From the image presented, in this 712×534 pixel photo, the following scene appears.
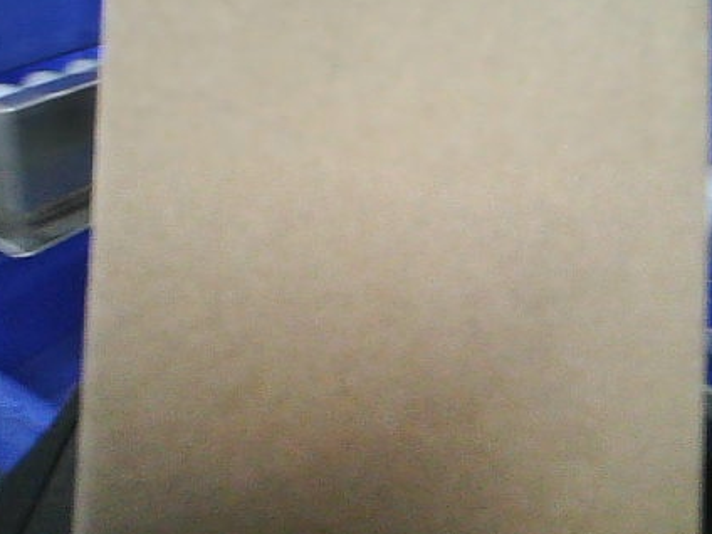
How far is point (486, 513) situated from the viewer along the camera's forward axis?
8.0 cm

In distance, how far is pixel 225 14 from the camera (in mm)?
77

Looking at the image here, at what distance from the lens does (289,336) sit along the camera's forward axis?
0.263 ft

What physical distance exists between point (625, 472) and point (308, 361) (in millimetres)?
32

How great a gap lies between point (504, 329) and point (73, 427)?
0.049m

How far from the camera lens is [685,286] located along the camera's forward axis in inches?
3.16

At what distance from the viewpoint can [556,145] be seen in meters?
0.077

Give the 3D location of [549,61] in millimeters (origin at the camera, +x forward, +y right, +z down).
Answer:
(76, 18, -19)

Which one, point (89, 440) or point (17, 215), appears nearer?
point (89, 440)

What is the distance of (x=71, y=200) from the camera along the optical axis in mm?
599

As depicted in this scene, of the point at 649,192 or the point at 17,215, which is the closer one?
the point at 649,192

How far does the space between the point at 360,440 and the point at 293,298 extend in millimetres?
15

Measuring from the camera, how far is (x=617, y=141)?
3.05 inches

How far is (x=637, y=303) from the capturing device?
0.080 m

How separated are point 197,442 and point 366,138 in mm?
33

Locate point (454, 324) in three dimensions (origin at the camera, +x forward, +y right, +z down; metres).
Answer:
(0.079, 0.009, 0.005)

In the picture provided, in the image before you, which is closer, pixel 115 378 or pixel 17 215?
pixel 115 378

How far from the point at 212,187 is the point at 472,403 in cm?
3.2

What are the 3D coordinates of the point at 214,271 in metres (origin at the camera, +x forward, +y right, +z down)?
(0.080, -0.014, 0.000)

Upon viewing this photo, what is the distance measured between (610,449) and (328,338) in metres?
0.029

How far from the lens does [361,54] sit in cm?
7.6
